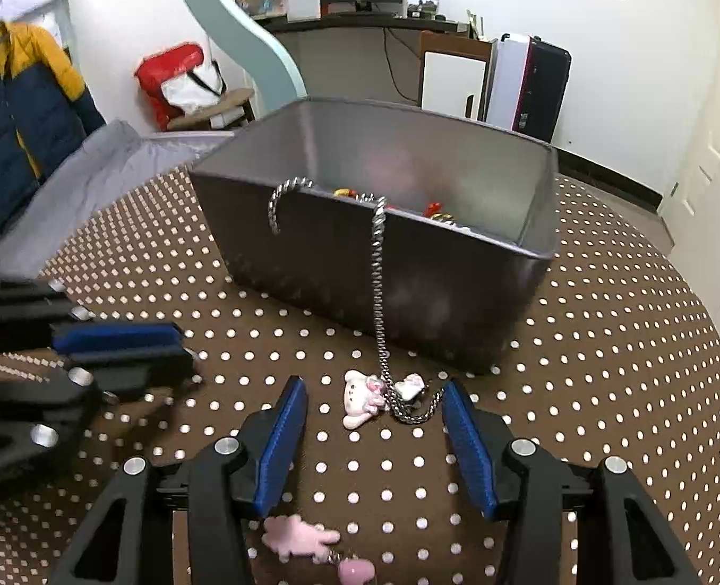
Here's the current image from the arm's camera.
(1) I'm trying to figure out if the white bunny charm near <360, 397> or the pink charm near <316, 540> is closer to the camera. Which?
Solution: The pink charm
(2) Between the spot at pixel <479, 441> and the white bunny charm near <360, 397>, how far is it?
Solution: 5.3 cm
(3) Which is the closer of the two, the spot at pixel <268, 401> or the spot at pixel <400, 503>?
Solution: The spot at pixel <400, 503>
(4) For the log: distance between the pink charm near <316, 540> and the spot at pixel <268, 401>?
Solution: 5.9 cm
